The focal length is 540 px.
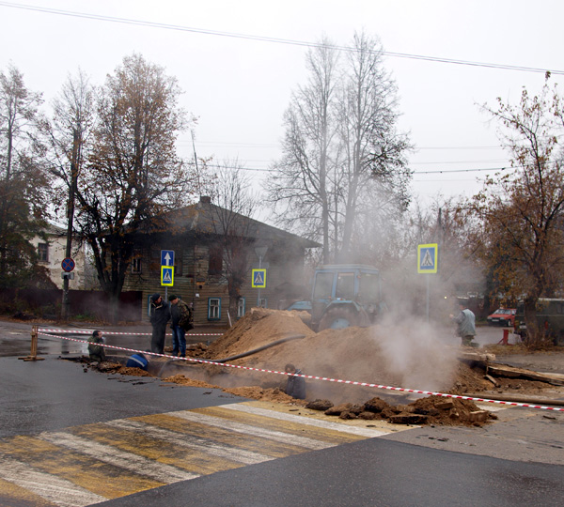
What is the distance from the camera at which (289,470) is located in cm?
481

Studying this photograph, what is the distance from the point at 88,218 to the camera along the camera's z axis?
29.0 meters

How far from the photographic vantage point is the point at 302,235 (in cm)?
2992

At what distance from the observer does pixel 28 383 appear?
955cm

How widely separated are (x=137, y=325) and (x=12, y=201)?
13284mm

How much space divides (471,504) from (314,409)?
12.5 ft

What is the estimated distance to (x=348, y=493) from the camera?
4281 millimetres

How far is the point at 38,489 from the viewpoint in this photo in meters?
4.33

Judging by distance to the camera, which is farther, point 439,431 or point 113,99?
point 113,99

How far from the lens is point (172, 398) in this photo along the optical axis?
8.29 m

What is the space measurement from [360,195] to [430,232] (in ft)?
25.6

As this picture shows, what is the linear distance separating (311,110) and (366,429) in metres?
26.0

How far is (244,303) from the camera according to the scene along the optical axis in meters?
37.2

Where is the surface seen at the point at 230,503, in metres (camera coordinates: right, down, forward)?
(-0.38, 1.87, 4.03)

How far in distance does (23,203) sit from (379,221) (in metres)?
22.3

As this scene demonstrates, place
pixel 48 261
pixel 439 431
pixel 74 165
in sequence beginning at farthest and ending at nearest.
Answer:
1. pixel 48 261
2. pixel 74 165
3. pixel 439 431

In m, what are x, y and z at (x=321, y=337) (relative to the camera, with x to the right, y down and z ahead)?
(0.80, 1.68, 10.79)

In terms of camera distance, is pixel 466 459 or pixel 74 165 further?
pixel 74 165

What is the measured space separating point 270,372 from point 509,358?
8711 mm

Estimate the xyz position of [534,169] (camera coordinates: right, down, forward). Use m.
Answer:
(8.12, -2.71, 17.39)

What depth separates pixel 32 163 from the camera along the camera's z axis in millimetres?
32062

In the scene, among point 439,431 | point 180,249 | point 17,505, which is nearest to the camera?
point 17,505
